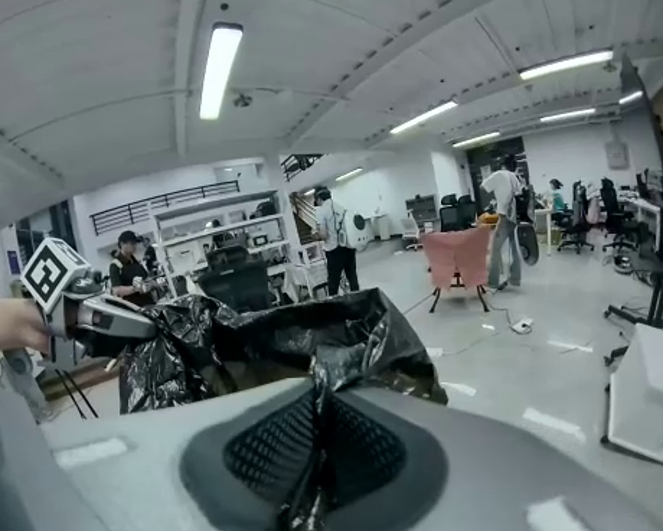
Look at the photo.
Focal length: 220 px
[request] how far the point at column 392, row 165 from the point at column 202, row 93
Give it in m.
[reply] 4.76m
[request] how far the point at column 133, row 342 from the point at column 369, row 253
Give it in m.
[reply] 5.48m
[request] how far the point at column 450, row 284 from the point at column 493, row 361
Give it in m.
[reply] 0.86m
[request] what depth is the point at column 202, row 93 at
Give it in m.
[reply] 1.46m
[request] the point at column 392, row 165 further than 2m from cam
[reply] yes
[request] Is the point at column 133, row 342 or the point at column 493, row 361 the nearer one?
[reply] the point at column 133, row 342
